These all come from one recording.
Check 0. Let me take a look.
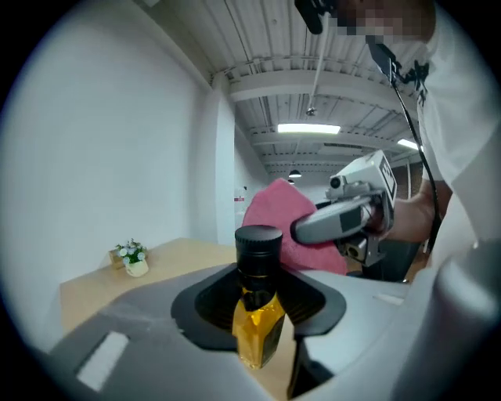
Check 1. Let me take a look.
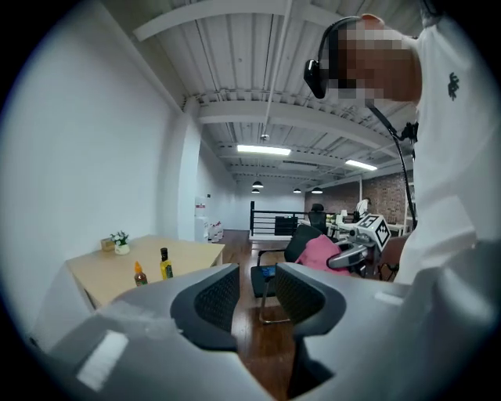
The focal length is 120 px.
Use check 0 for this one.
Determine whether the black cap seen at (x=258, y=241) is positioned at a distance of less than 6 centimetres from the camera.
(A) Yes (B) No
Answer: B
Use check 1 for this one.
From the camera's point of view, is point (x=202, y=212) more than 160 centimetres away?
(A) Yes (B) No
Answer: A
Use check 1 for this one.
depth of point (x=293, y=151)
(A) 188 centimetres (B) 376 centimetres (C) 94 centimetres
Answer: B
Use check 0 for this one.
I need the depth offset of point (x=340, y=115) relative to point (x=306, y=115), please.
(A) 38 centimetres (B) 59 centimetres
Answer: A
